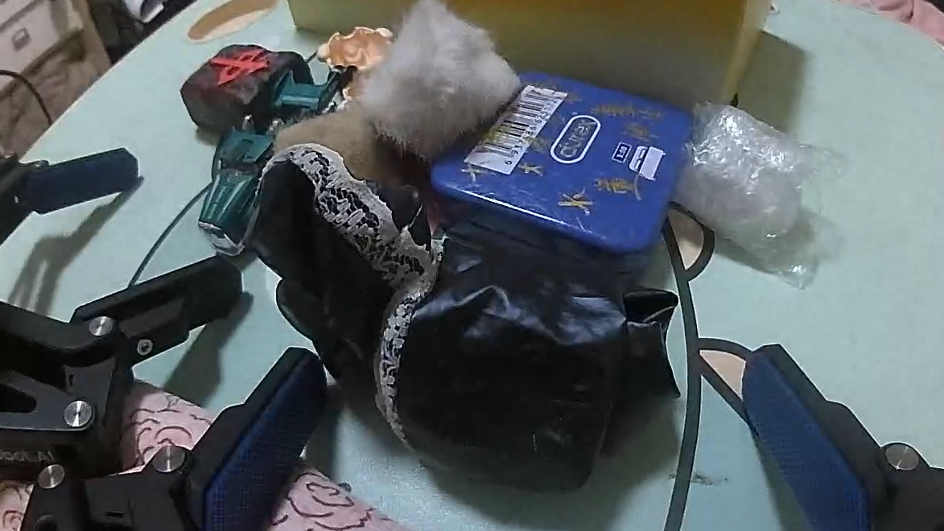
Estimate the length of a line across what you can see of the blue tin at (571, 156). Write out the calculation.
Actual size ≈ 5.5 cm
Edge pixels: (490, 130), (675, 190)
Size in pixels = √((675 - 490)² + (190 - 130)²) = 194 px
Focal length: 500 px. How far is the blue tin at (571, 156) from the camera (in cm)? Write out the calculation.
Distance from the camera = focal length × actual size / size in pixels = 500 × 5.5 / 194 = 14.2 cm
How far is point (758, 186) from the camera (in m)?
0.13
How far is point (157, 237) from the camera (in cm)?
14.7
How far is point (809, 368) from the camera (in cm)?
11.2
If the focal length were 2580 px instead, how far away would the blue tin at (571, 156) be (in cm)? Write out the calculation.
Distance from the camera = focal length × actual size / size in pixels = 2580 × 5.5 / 194 = 73.1 cm
